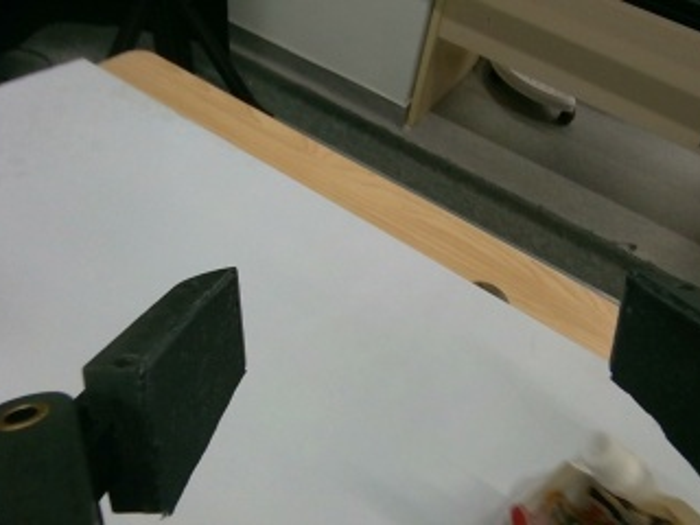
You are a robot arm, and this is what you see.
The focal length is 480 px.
| the spot at pixel column 434, row 152 depth value | 1558 mm |
| the spot at pixel column 149, row 79 range from camera | 604 mm |
| the spot at pixel column 3, row 147 camera distance | 476 mm |
| range offset the spot at pixel column 469, row 368 behind the spot at pixel column 165, row 436 | 309 mm |
| range to the spot at pixel column 611, row 25 | 1113 mm |
| lens-to-spot at pixel column 504, row 130 distance | 1682 mm |
| the spot at pixel column 611, row 25–the spot at pixel column 504, row 130 distance | 584 mm |
